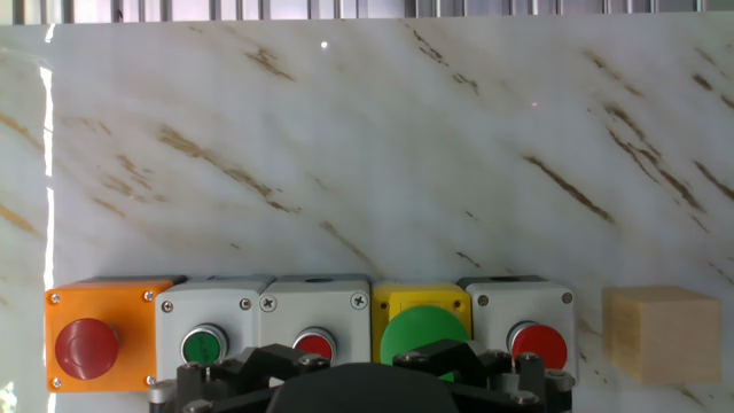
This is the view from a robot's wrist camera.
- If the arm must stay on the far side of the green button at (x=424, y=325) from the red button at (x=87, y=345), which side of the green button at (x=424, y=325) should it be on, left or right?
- right
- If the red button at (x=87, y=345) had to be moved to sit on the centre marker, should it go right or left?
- right
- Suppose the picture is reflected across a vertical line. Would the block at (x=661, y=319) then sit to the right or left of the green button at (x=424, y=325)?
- left
